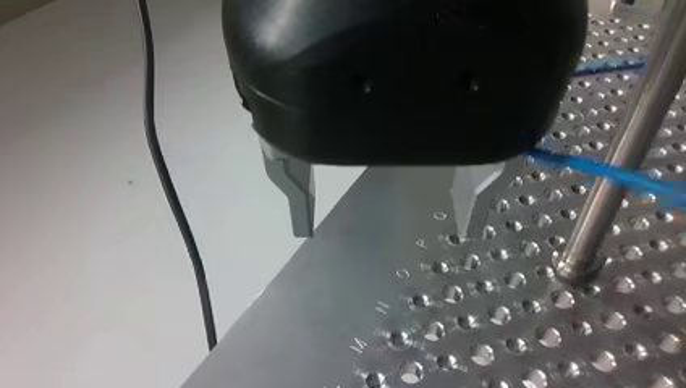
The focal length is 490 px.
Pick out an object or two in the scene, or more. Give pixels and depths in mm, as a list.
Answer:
- upright post (623, 154): 169 mm

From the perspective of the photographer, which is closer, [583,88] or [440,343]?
[440,343]

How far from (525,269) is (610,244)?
44mm

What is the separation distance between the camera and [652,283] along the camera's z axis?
0.692 ft

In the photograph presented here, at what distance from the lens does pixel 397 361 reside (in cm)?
19.1

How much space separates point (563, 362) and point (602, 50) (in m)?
0.251

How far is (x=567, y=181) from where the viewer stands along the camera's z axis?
25.6cm

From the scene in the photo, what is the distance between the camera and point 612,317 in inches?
7.89

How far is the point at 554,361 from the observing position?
188mm

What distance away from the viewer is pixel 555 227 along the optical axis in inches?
9.24

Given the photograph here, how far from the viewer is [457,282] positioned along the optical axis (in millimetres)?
216

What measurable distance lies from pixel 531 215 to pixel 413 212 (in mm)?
57

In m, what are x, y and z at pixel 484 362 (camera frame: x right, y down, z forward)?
(0.052, 0.059, 0.189)

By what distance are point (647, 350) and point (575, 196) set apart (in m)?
0.085

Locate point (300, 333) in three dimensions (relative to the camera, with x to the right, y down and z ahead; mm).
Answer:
(-20, 51, 201)

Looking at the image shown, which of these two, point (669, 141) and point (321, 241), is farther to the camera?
point (669, 141)

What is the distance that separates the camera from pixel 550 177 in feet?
0.848

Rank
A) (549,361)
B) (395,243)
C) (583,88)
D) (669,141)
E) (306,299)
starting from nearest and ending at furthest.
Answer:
(549,361) → (306,299) → (395,243) → (669,141) → (583,88)
